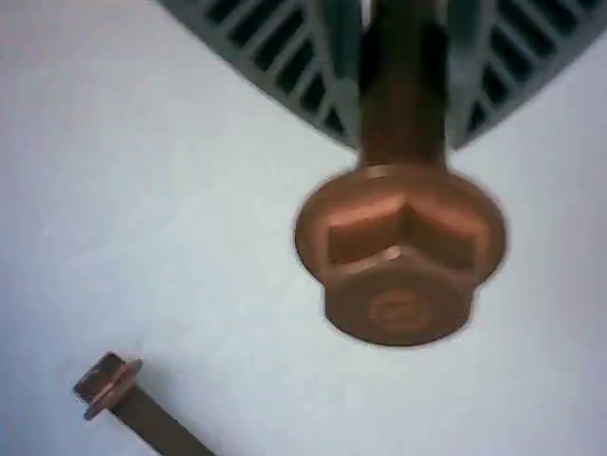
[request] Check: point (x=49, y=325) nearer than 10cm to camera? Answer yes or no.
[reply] No.
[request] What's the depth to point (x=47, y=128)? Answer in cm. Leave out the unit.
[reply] 27.8
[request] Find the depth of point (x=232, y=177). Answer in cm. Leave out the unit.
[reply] 27.2
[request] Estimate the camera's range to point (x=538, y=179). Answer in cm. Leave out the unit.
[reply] 26.0
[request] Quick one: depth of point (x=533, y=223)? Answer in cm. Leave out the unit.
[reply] 26.1
